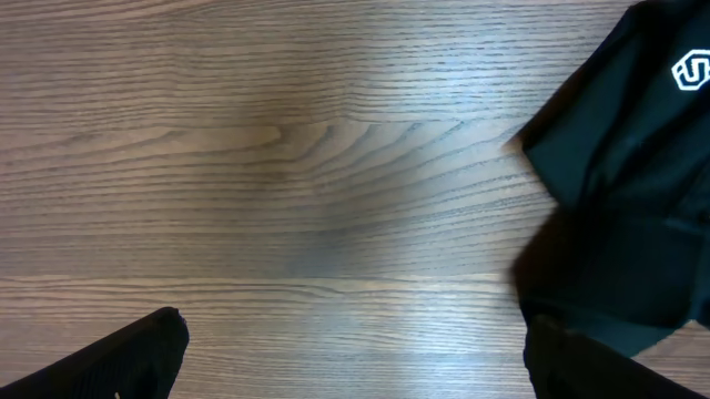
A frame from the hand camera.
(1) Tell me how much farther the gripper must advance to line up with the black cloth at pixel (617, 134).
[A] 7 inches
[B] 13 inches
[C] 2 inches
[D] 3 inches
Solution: A
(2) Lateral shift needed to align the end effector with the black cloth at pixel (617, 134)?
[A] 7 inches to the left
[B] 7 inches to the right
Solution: B
